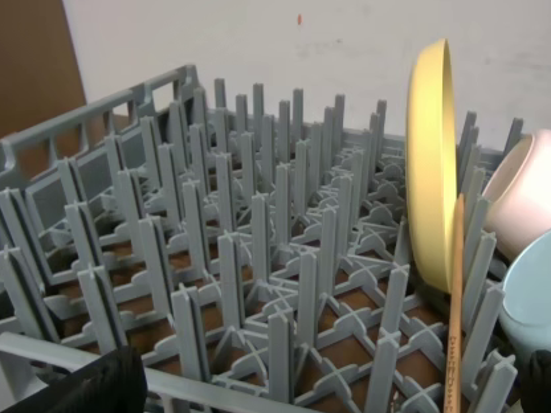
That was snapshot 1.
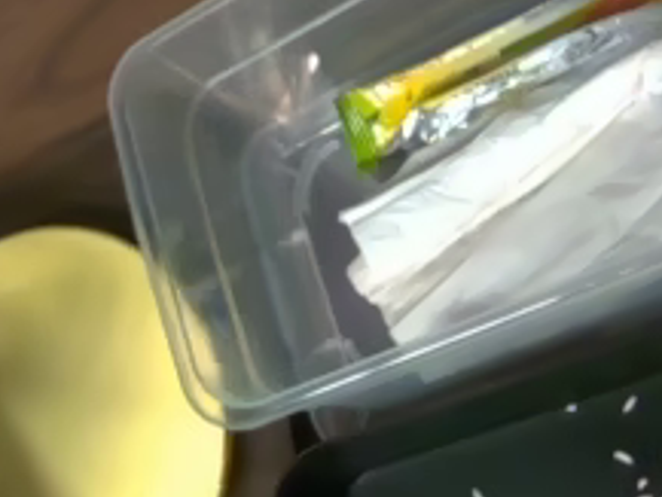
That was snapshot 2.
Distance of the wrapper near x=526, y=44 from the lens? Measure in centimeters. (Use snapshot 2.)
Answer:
roughly 34.7 cm
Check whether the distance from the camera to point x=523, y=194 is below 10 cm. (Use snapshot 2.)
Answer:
no
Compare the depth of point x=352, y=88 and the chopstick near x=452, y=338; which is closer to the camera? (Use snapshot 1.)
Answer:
the chopstick near x=452, y=338
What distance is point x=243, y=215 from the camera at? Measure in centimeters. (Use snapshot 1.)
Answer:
roughly 43.2 cm
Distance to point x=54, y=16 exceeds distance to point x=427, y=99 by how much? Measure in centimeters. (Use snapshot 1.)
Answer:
roughly 42.7 cm
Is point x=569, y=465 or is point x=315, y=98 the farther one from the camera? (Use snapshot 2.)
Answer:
point x=315, y=98
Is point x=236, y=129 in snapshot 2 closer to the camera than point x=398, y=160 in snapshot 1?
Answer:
yes
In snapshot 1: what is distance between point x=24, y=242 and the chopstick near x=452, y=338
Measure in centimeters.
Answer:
roughly 30.5 cm
